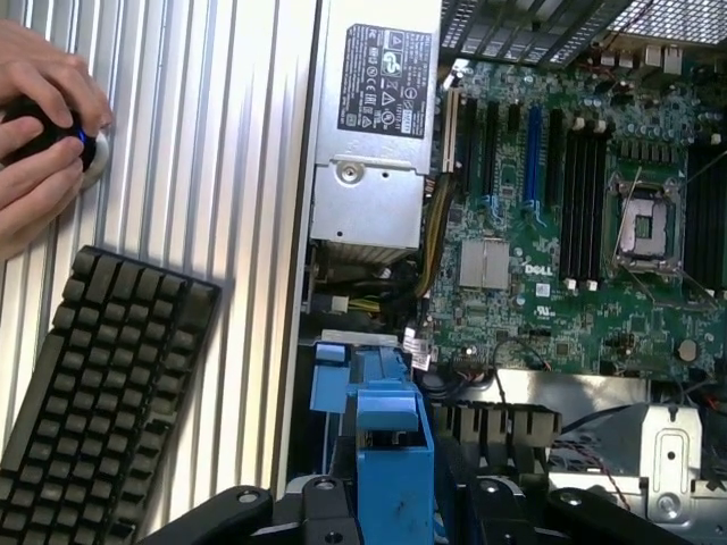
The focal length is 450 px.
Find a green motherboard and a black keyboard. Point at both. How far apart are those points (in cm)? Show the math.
Green motherboard: pixel (621, 312), depth ≈ 41.5 cm
Black keyboard: pixel (132, 320), depth ≈ 37.1 cm
Gap in the image plane ≈ 43.4 cm
Depth gap = 41.5 − 37.1 = 4.4 cm
Total distance = √(gap in the image plane² + depth gap²) = √(43.4² + 4.4²) = 43.6 cm
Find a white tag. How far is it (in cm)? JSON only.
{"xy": [541, 288], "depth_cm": 40.8}
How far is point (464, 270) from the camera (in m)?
0.399
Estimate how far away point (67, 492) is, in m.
0.358
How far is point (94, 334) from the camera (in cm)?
37.0
